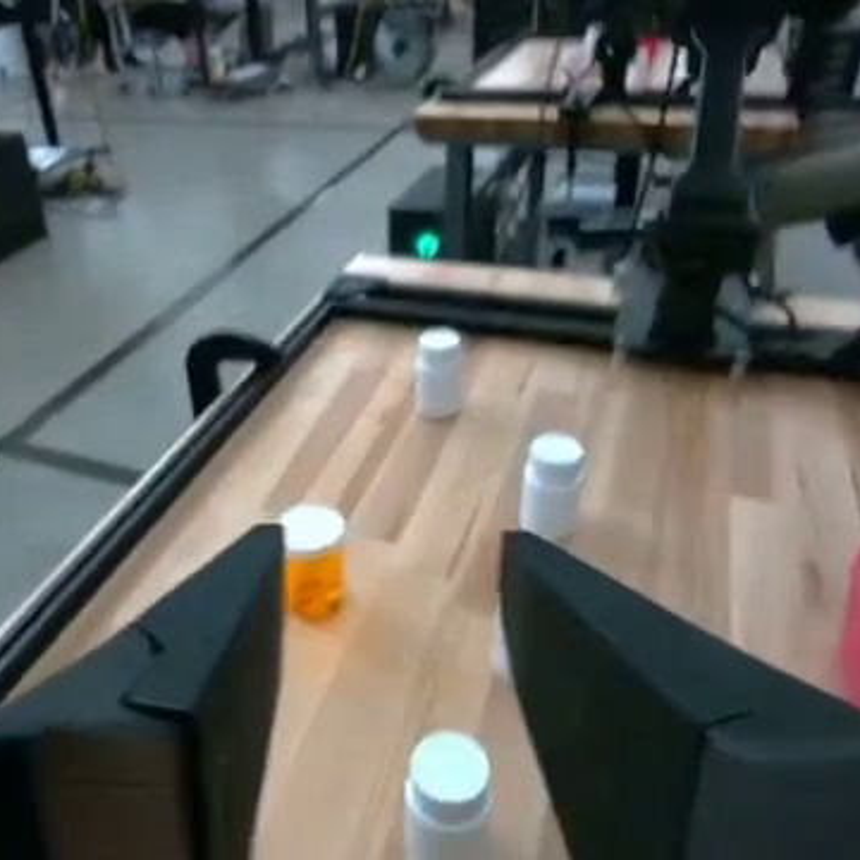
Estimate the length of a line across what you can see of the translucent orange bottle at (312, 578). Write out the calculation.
Real size: about 7.8 cm
Opposite edges: (312, 505), (312, 619)
Apparent size = 619 - 505 = 114 px
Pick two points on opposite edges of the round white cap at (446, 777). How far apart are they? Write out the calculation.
Real size: about 3.4 cm
Opposite edges: (409, 774), (488, 782)
Apparent size = sqrt((488 - 409)^2 + (782 - 774)^2) = 79 px
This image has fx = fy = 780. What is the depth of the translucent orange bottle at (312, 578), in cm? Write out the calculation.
Depth = focal length * real size / apparent size = 780 * 7.8 / 114 = 53.4 cm
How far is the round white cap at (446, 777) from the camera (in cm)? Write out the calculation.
Depth = focal length * real size / apparent size = 780 * 3.4 / 79 = 33.6 cm
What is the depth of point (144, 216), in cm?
385.5
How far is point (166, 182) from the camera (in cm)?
428.0
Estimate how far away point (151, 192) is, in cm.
417.1
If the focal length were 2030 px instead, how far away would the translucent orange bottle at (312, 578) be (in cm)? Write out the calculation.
Depth = focal length * real size / apparent size = 2030 * 7.8 / 114 = 138.9 cm
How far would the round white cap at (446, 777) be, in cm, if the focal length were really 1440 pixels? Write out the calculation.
Depth = focal length * real size / apparent size = 1440 * 3.4 / 79 = 62.0 cm
